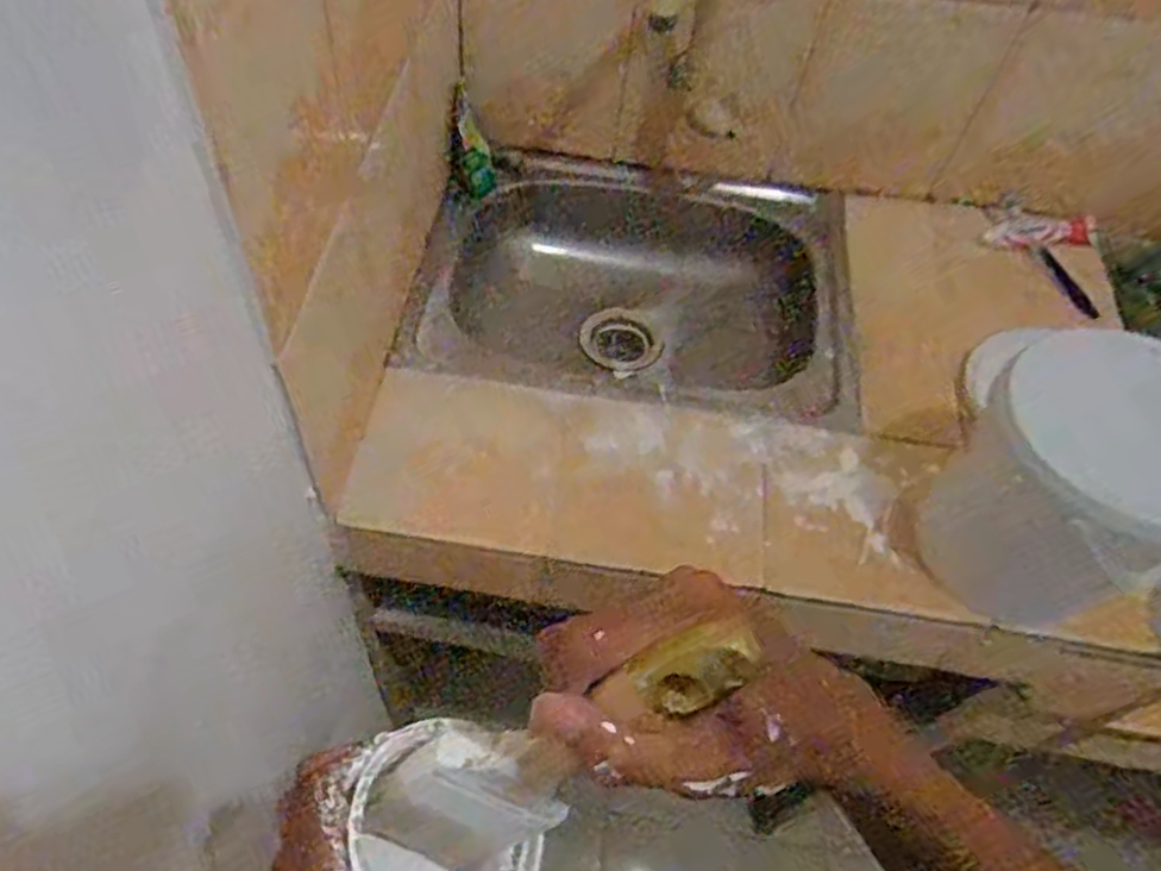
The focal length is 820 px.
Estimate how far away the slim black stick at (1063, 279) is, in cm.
93.3
